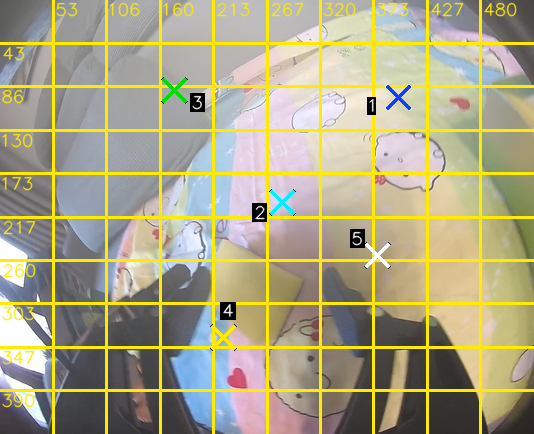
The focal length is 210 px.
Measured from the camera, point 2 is 21.4cm away.
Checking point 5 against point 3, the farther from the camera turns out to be point 3.
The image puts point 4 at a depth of 18.9cm.
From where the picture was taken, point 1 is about 16.8cm away.
